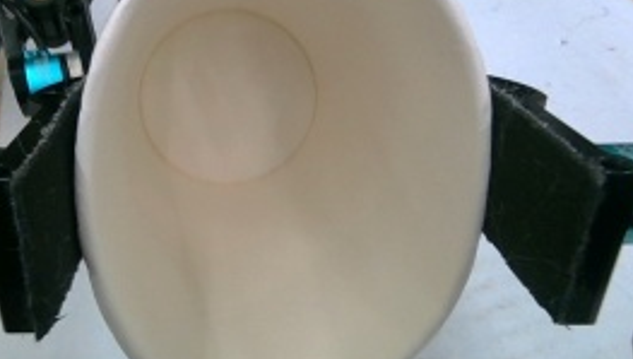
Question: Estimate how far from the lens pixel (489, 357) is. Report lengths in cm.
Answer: Somewhere near 25.0 centimeters.

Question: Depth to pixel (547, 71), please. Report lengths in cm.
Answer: Around 39.4 centimeters.

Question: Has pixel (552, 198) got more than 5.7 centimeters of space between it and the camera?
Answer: yep

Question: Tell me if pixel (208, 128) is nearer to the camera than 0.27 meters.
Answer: yep

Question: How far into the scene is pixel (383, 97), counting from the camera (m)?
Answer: 0.120 meters or so.

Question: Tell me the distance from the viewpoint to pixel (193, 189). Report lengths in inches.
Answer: Its depth is about 5.6 inches.

